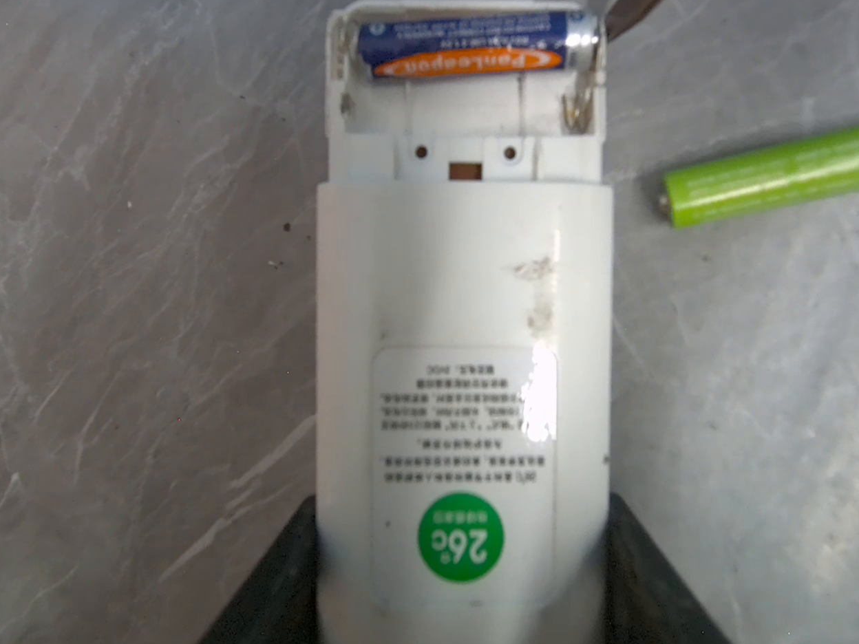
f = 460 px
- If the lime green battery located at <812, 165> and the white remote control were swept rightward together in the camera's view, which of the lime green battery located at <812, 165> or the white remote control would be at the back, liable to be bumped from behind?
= the white remote control
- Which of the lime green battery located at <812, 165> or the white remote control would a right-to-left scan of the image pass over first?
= the lime green battery
